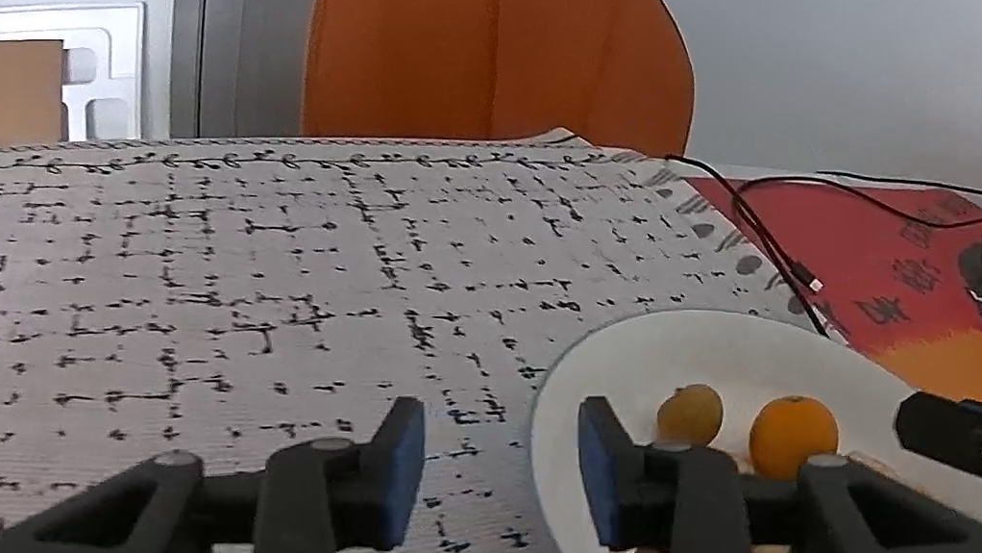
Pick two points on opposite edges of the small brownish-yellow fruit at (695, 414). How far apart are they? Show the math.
Real size ≈ 2.6 cm
Edges: (657, 414), (723, 414)
Size in pixels = 723 - 657 = 66 px
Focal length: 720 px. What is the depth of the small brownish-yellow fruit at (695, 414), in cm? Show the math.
Depth = focal length × real size / size in pixels = 720 × 2.6 / 66 = 28.4 cm
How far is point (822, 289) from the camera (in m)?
0.456
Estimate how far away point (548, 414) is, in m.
0.241
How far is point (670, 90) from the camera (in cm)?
81.8
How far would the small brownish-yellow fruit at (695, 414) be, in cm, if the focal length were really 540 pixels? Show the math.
Depth = focal length × real size / size in pixels = 540 × 2.6 / 66 = 21.3 cm
